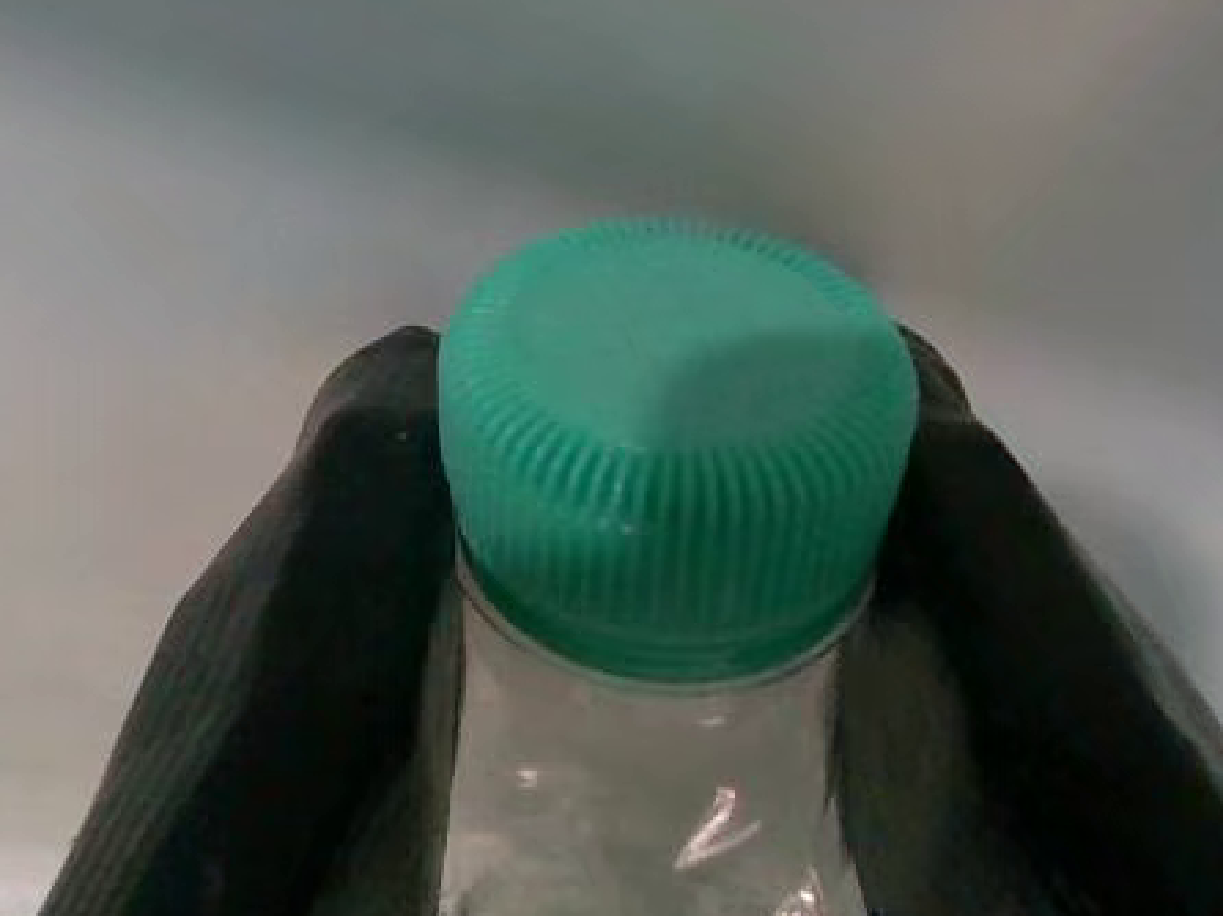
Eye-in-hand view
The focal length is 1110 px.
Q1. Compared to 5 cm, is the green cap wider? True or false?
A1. false

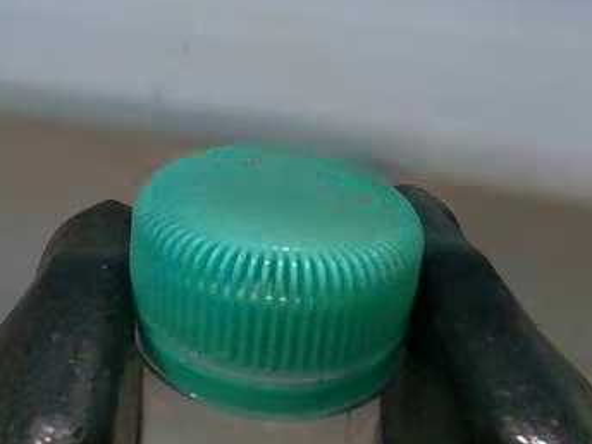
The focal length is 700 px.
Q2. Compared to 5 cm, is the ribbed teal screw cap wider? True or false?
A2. false

